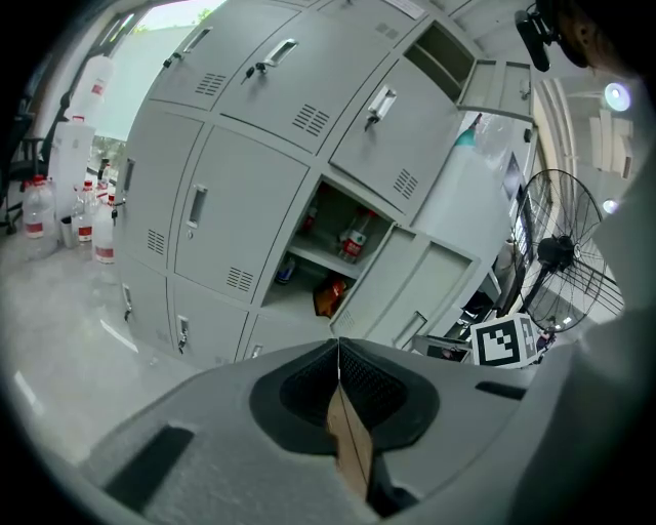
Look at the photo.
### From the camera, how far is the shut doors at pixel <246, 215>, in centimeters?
approx. 34.0 cm

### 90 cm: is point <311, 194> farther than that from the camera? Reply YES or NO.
NO

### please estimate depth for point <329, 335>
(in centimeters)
approx. 55.2 cm

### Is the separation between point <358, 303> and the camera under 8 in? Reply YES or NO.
NO

